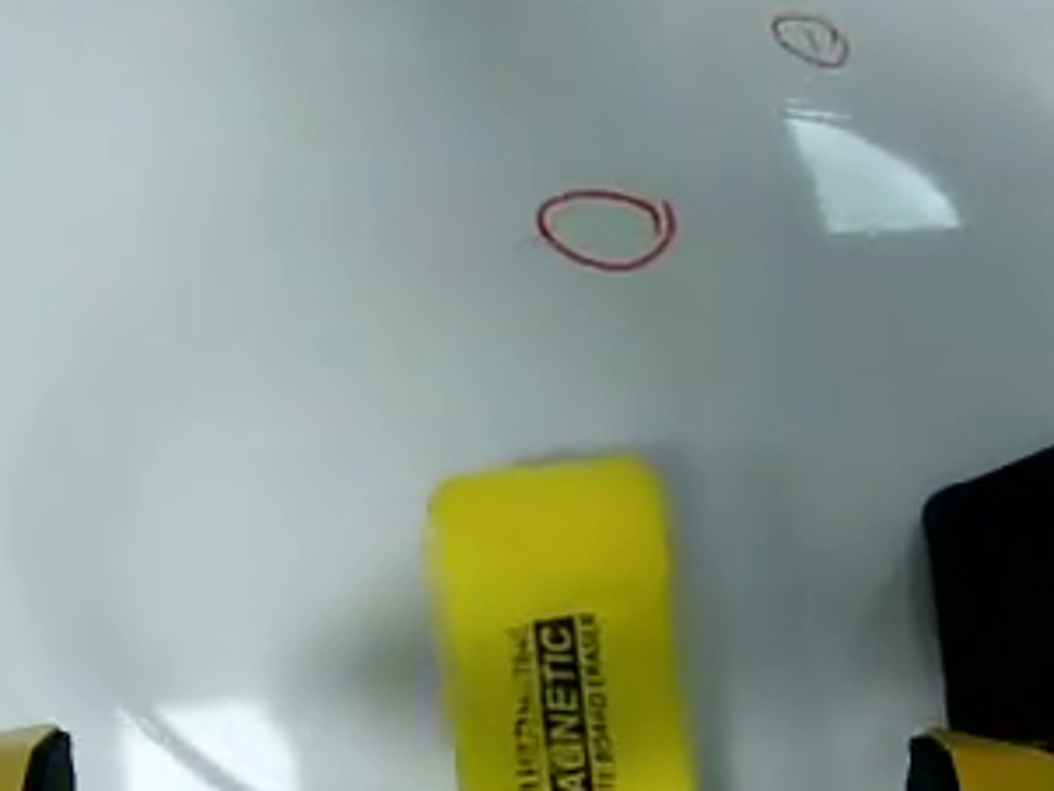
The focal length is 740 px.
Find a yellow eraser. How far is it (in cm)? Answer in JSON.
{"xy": [548, 558], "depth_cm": 14.9}
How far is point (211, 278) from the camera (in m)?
0.201
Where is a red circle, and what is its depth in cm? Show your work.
Position in the image: (656, 215)
Edges: (537, 231), (674, 231)
Apparent size = 674 - 537 = 137 px
Physical size: about 3.9 cm
Depth = focal length * physical size / apparent size = 740 * 3.9 / 137 = 21.1 cm
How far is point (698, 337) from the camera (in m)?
0.189
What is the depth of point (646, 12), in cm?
22.4
